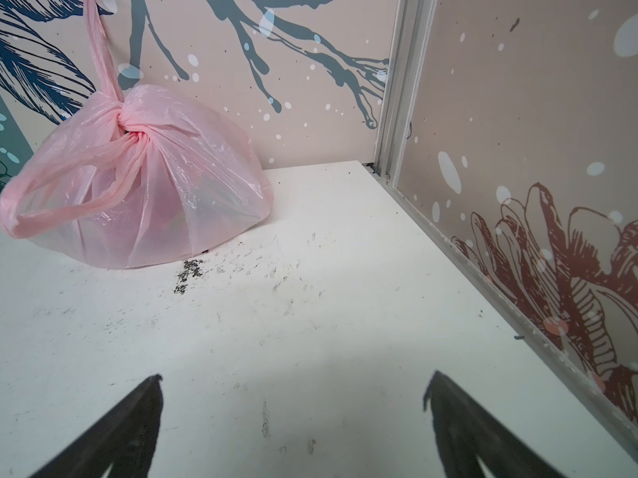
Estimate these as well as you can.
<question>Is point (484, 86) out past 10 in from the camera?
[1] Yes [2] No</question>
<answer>[1] Yes</answer>
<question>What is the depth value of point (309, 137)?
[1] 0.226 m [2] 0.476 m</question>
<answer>[2] 0.476 m</answer>
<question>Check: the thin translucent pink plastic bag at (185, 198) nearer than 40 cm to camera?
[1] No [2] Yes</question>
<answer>[2] Yes</answer>
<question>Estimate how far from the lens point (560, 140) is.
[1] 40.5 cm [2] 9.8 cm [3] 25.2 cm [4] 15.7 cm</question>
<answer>[3] 25.2 cm</answer>
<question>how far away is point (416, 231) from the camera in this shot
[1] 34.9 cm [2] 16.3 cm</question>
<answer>[1] 34.9 cm</answer>
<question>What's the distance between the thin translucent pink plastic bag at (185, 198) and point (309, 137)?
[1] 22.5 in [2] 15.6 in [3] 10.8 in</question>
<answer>[3] 10.8 in</answer>
